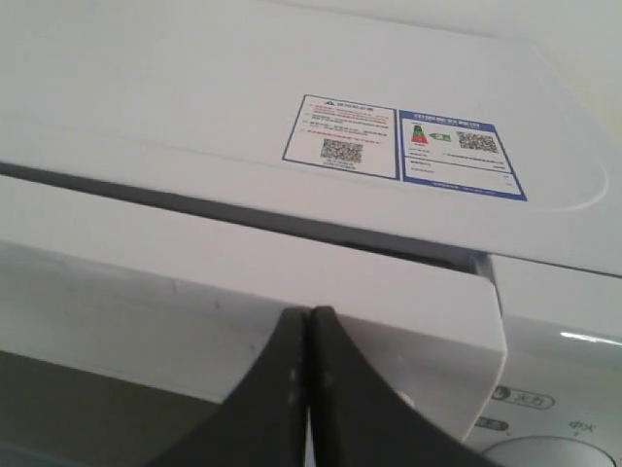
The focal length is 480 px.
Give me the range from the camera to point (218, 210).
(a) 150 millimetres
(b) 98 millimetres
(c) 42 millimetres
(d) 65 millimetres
(a)

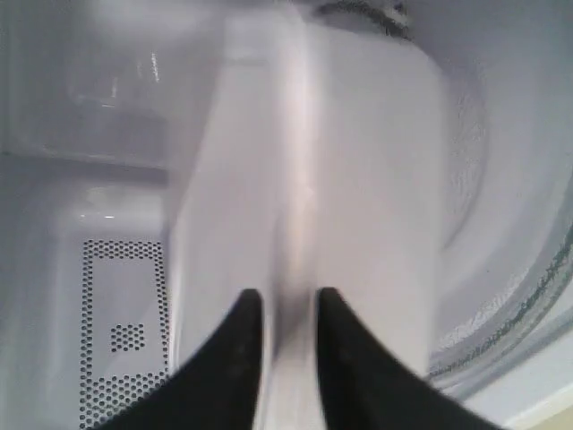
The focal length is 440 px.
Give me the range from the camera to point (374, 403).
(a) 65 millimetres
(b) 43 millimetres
(a)

